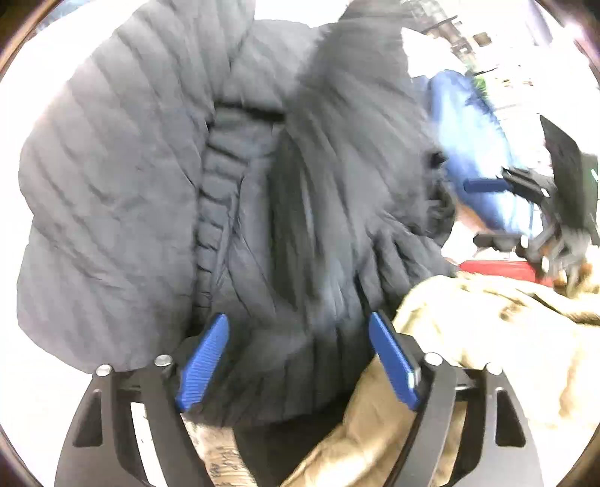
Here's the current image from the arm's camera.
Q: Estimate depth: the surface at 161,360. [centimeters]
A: 6.5
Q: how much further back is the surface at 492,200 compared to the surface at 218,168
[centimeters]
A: 9.7
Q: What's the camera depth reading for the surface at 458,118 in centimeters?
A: 30.3
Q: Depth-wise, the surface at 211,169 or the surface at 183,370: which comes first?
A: surface at 183,370
